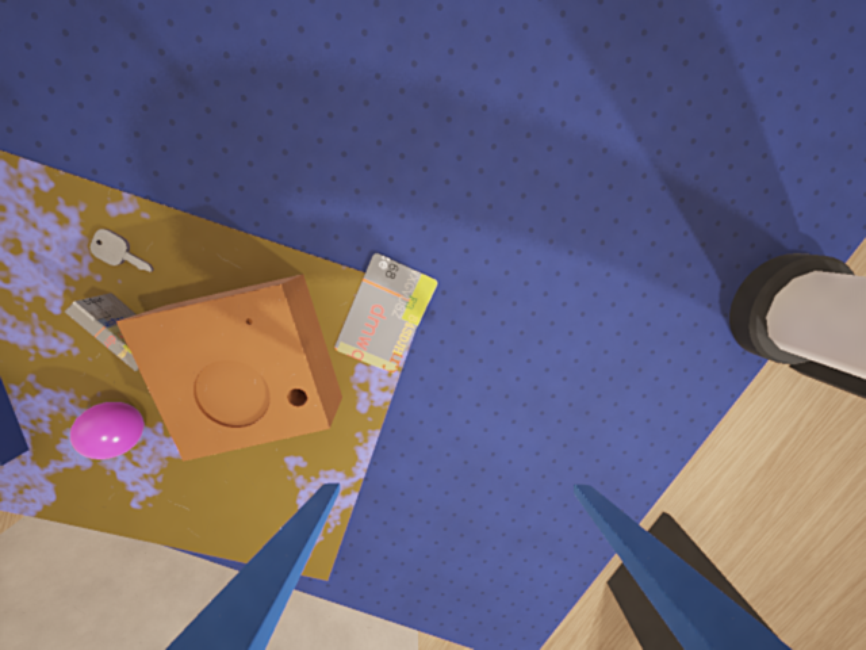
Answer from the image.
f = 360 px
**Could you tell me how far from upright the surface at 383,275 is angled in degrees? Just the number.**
90

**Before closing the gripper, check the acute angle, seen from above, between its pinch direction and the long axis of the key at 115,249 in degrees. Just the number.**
33

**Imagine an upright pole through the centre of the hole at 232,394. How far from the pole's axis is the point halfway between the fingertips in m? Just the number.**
0.14

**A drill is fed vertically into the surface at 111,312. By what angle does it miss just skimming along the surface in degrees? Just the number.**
0

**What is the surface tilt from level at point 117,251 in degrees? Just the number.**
1

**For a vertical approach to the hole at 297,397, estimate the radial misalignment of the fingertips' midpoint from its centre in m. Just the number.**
0.10

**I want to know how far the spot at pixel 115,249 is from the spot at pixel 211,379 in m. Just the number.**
0.12

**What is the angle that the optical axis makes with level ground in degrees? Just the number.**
74

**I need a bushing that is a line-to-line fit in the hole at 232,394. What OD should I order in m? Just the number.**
0.05

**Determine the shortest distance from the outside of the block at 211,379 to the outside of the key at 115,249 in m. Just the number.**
0.03

